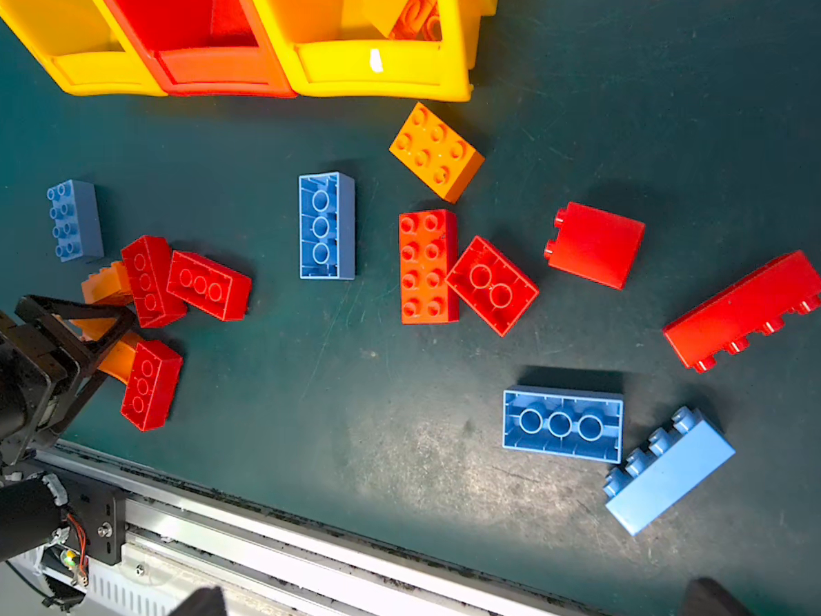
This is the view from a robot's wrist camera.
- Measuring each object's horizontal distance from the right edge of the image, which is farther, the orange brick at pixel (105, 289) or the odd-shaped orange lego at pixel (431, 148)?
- the orange brick
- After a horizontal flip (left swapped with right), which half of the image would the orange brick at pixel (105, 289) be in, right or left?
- right
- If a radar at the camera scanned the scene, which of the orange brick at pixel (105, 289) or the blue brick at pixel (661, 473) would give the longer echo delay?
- the orange brick
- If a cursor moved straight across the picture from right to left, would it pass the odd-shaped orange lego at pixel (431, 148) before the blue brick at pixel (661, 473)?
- no
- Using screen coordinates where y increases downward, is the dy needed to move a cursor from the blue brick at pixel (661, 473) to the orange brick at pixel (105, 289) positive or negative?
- negative
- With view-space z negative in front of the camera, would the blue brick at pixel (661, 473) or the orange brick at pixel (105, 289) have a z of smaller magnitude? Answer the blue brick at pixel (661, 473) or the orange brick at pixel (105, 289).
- the blue brick
